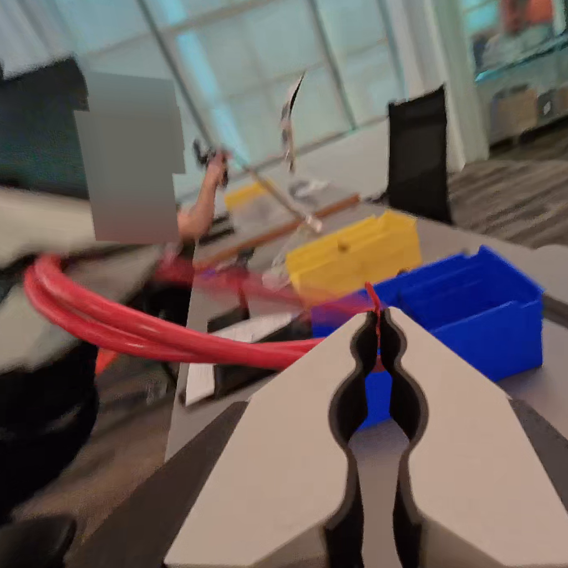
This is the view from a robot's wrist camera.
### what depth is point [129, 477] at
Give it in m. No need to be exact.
Estimated at 2.11 m.

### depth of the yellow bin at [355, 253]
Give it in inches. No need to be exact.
Somewhere near 38 in.

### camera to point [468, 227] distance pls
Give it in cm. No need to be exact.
325 cm from the camera.

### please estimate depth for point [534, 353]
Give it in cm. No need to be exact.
47 cm or so.

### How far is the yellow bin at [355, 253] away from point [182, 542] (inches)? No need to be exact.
I'd say 37 in.

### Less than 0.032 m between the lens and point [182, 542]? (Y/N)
N

